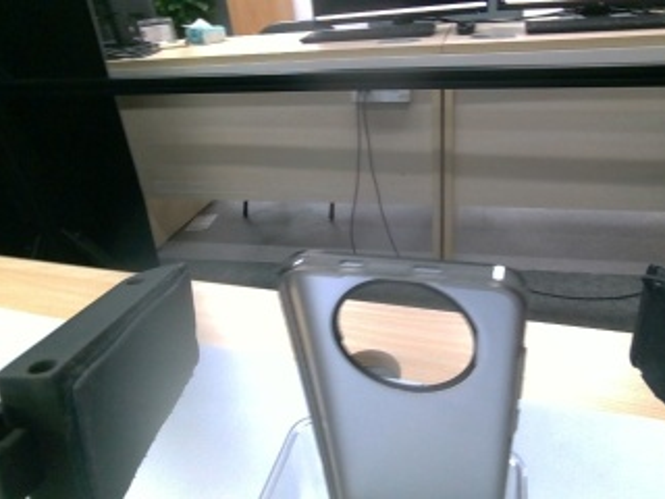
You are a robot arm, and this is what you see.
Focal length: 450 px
**Tell me how far into the scene the case at (410,437) sits, measured from the camera.**
I'd estimate 7.1 inches.

**In three-dimensional space, how far apart are the case at (410,437) and the surface at (325,142)?**
The distance is about 52.6 inches.

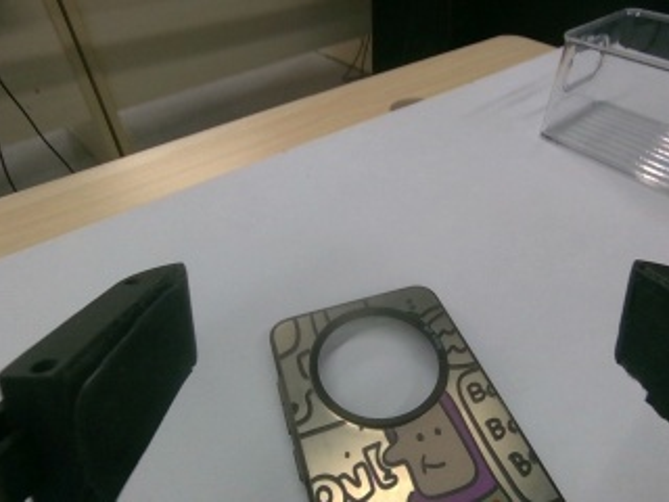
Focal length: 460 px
**Tell me how far into the scene the surface at (197,413) sits, measured from the camera.**
I'd estimate 7.3 inches.

**In three-dimensional space, how far apart are the surface at (377,463) and the phone case at (408,419)?**
The distance is about 0.8 inches.

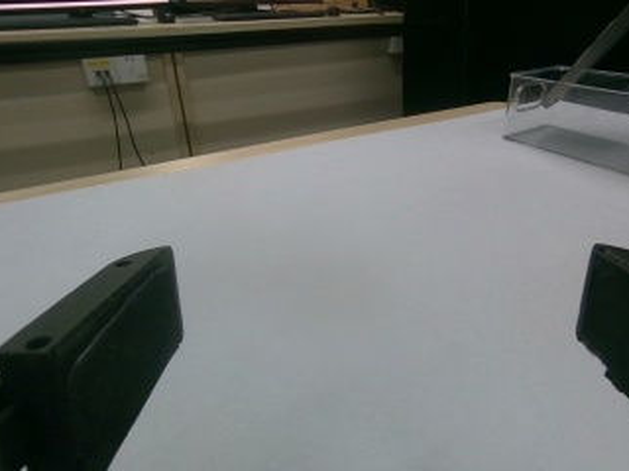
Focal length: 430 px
**Tell me how far into the scene the surface at (297,189) sits, measured from the camera.**
I'd estimate 15.2 inches.

**In three-dimensional space, how far apart are the surface at (109,87) and the surface at (297,189)?**
The distance is about 46.9 inches.

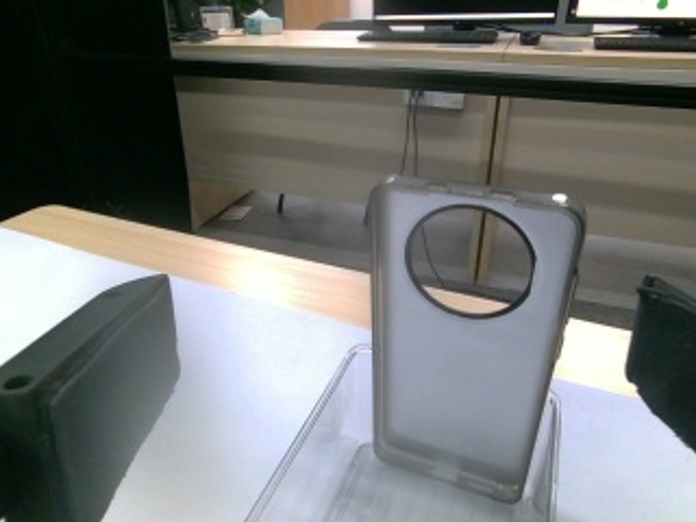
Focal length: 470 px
**Tell me how far into the scene the phone case at (468,414) sits, measured from the camera.**
I'd estimate 8.9 inches.

**In three-dimensional space, how far apart are the surface at (496,38) and the surface at (336,183)?**
The distance is about 26.3 inches.

